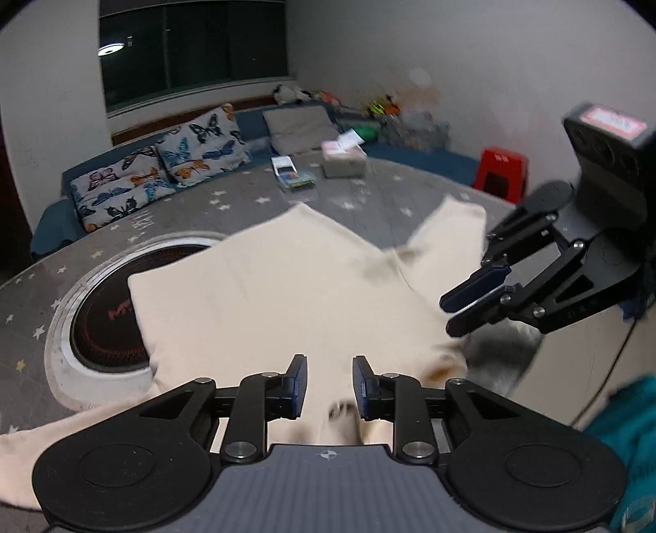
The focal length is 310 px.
(1) I need to know if the round grey star-patterned table near (229, 201) is closer than 35 centimetres to the camera.
Solution: no
(2) I need to know if the tissue box near (343, 158) is closer than 30 centimetres to the camera.
Solution: no
(3) I need to know if the round induction hob near (119, 304) is closer than 22 centimetres to the camera.
Solution: no
(4) I need to know if the red stool near (499, 168) is closer than 80 centimetres to the camera.
Solution: no
(5) I need to know if the small packet near (293, 174) is closer than 40 centimetres to the camera.
Solution: no
